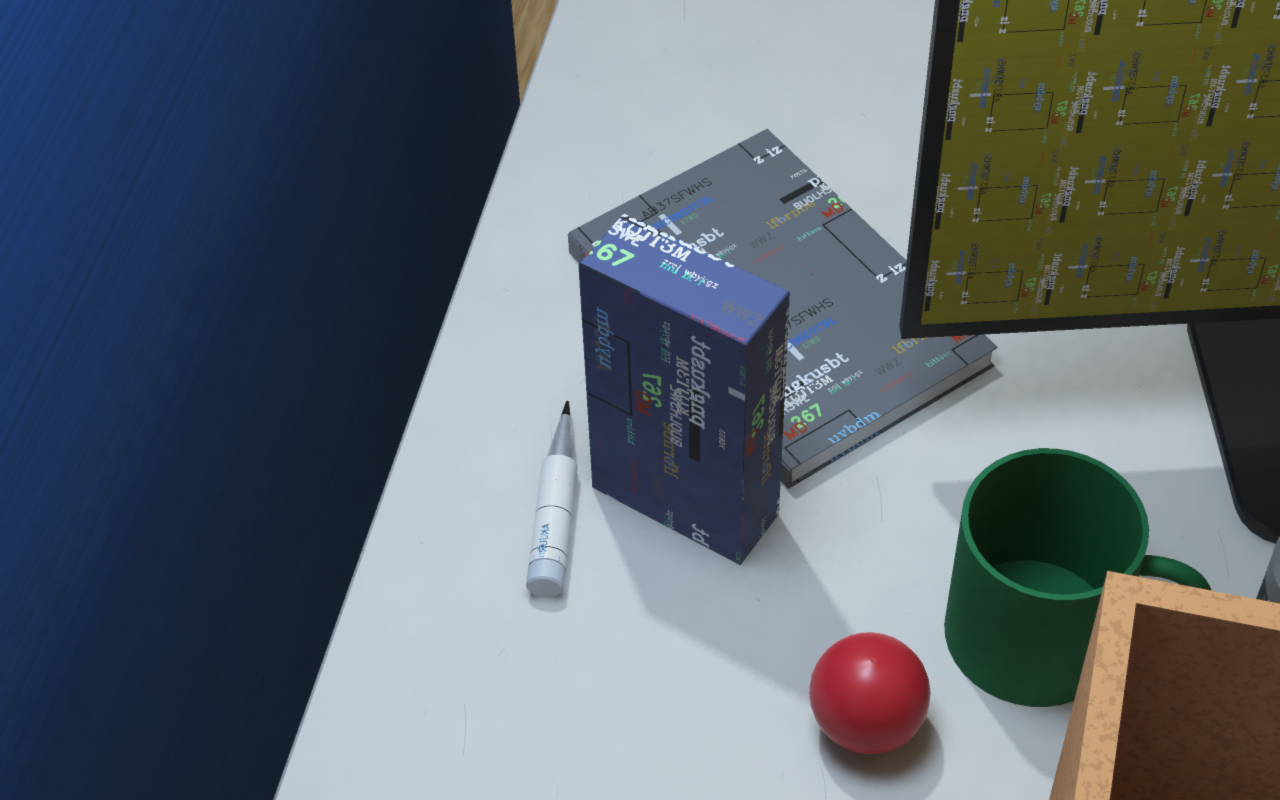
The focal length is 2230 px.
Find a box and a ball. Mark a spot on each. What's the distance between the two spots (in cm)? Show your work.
Box: at (684, 385), depth ≈ 104.3 cm
Ball: at (869, 693), depth ≈ 102.0 cm
Offset across the image ≈ 16.4 cm
Depth offset = 104.3 - 102.0 = 2.3 cm
Total distance = √(offset across the image² + depth offset²) = √(16.4² + 2.3²) = 16.6 cm
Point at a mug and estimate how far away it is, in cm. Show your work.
Position in the image: (1045, 548)
Edges: (948, 648), (1138, 497)
Apparent span = √((1138 - 948)² + (648 - 497)²) = 243 px
True span ≈ 12.1 cm
Distance from the camera = focal length · true span / apparent span = 2230 · 12.1 / 243 = 111.0 cm
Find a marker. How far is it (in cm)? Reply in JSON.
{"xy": [553, 513], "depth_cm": 112.8}
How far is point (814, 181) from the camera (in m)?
1.27
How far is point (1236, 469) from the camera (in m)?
1.15
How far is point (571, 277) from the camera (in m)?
1.25
